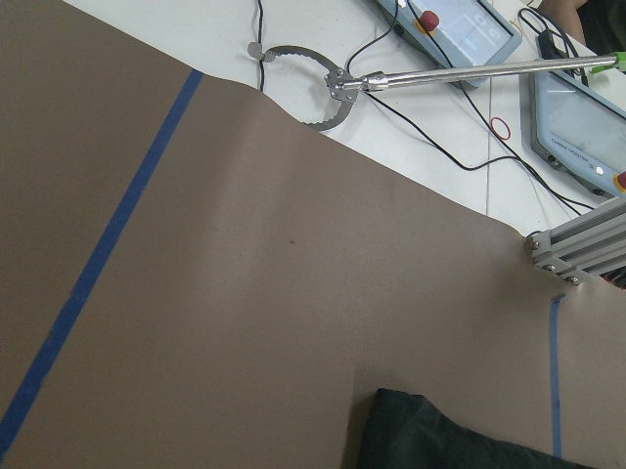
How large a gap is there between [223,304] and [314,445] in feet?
0.37

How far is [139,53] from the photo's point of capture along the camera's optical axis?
14.38 inches

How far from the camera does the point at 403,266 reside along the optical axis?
1.300 ft

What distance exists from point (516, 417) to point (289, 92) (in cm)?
43.0

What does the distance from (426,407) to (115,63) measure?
35.6cm

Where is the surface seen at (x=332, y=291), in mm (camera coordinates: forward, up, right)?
(356, -43, 15)

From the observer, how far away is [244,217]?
0.35 metres

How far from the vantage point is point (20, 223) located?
28.0 centimetres

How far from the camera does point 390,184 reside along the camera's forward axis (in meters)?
0.43

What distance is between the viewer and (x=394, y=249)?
0.40 m

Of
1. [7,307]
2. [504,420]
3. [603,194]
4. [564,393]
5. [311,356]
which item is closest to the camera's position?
[7,307]

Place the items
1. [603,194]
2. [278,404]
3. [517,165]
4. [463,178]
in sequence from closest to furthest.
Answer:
[278,404]
[463,178]
[517,165]
[603,194]

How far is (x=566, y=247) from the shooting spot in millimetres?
433

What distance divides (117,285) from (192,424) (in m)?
0.10

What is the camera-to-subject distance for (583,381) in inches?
17.12

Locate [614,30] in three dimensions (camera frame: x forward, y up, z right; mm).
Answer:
(1177, 539, 785)

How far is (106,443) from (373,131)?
0.47 meters

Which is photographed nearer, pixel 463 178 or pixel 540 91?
pixel 463 178

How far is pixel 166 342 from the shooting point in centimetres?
28.9

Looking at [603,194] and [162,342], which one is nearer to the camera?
[162,342]

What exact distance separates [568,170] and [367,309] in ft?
1.80

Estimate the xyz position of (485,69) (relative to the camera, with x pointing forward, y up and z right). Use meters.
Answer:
(0.679, 0.250, 0.257)

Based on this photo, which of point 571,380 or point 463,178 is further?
point 463,178
